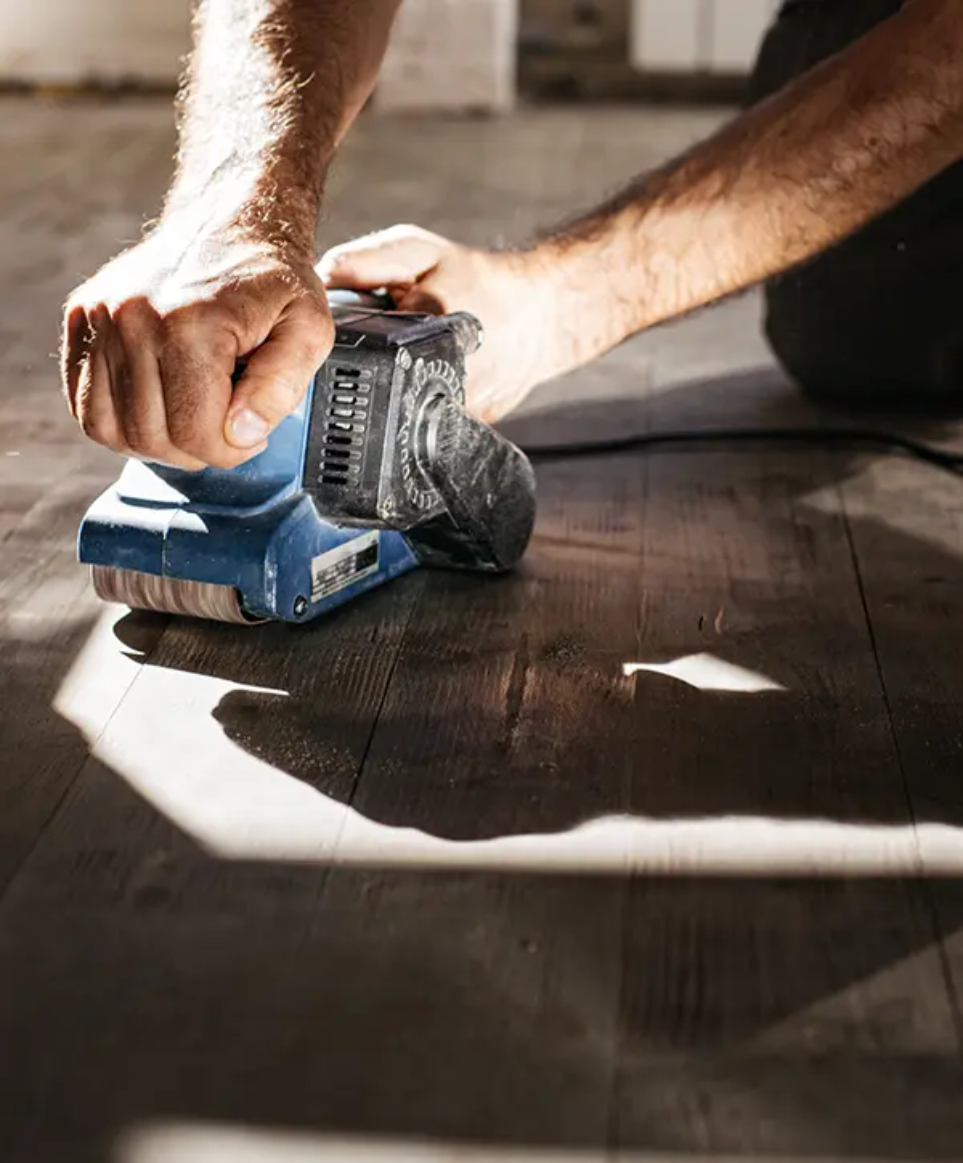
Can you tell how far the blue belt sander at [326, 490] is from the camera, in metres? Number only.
1.058

